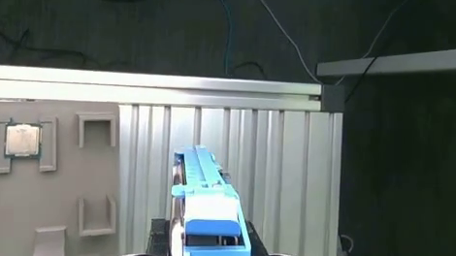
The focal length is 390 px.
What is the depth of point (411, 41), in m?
1.500
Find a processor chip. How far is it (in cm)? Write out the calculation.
Location: (23, 138)
Edges: (5, 140), (40, 140)
Apparent size = 40 - 5 = 35 px
True size ≈ 3.5 cm
Depth = focal length × true size / apparent size = 390 × 3.5 / 35 = 39.0 cm
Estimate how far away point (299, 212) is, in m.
0.509
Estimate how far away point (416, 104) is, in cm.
156.2
